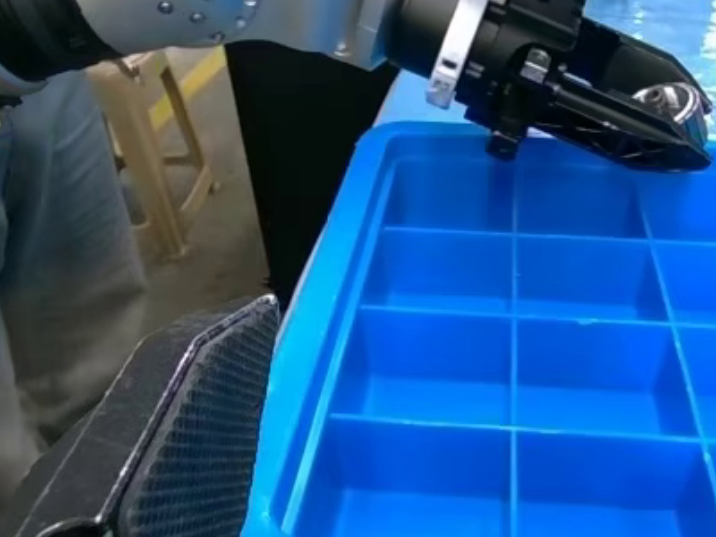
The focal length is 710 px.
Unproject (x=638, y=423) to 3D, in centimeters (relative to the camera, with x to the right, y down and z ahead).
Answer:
(9.6, 5.4, 23.6)

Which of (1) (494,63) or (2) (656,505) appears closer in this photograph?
(2) (656,505)

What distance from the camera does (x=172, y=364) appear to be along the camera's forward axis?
7.8 centimetres

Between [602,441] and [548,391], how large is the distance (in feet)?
0.169

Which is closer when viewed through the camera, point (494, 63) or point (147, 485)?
point (147, 485)

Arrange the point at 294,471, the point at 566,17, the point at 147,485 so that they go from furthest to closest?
1. the point at 566,17
2. the point at 294,471
3. the point at 147,485

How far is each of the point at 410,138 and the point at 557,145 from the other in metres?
0.065

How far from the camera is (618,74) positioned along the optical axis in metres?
0.298

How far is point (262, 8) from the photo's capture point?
26.9 centimetres

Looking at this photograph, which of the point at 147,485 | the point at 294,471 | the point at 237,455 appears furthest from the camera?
the point at 294,471

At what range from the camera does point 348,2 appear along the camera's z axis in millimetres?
270

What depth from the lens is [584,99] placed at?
0.885 feet

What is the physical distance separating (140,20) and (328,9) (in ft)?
0.228

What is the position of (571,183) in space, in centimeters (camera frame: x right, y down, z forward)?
(9.6, -3.8, 31.0)

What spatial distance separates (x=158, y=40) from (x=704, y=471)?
0.799 feet

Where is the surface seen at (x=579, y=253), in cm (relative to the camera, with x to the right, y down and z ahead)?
(8.6, -0.6, 27.0)

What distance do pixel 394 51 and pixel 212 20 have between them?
7.4 centimetres

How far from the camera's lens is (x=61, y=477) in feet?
0.214

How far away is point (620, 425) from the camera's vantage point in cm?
23.7

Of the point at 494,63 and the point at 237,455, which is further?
the point at 494,63

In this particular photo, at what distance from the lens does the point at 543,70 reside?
0.263 metres

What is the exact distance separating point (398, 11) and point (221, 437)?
23.4 centimetres

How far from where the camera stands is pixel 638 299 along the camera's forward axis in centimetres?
27.3
